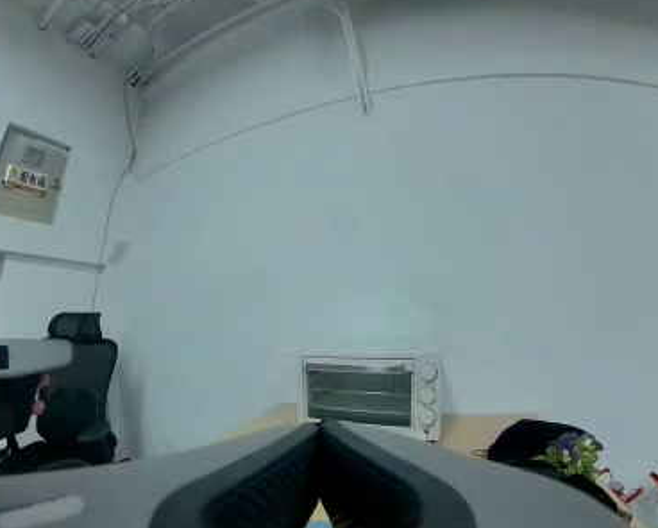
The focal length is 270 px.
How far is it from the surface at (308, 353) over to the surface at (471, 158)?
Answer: 0.95 metres.
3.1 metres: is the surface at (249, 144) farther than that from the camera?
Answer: No.
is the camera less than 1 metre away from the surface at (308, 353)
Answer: Yes.
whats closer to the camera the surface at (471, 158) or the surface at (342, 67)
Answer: The surface at (471, 158).
